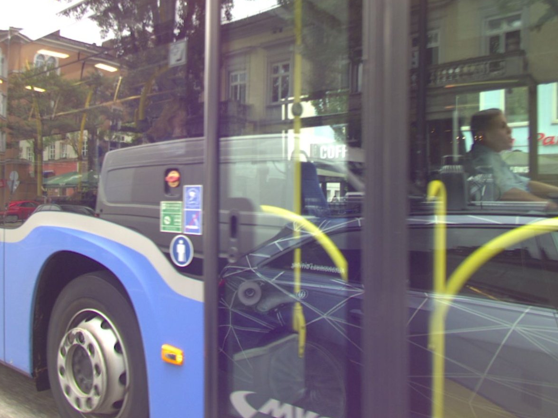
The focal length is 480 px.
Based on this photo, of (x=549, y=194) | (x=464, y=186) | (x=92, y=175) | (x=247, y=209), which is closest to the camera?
(x=549, y=194)

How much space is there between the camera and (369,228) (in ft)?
13.0

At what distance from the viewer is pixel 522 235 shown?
2.15m

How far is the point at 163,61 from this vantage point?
1.87 metres

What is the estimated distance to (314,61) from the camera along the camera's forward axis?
156cm

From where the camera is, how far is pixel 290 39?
1.67 metres

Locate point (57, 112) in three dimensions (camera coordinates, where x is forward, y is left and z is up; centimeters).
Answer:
(515, 255, 108)

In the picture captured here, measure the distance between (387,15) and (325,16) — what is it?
190mm

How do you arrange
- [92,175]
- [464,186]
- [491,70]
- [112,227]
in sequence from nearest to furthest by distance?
[92,175], [464,186], [491,70], [112,227]

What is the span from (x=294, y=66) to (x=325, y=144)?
0.28m

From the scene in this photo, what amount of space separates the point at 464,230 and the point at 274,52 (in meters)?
1.96

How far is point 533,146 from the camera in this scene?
119 cm

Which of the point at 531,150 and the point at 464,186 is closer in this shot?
the point at 531,150

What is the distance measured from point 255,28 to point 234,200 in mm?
656

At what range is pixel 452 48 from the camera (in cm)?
327

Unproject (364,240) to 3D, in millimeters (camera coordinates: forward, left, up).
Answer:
(4163, -698, -253)

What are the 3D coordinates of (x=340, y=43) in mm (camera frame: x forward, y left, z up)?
(1532, -191, 510)

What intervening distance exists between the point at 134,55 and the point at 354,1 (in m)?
0.99

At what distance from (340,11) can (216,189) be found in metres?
0.78

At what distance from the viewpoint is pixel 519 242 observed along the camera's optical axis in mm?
2131

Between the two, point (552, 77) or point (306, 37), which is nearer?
point (552, 77)

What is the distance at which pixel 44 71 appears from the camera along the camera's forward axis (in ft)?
8.08

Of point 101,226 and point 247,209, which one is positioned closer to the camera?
point 247,209
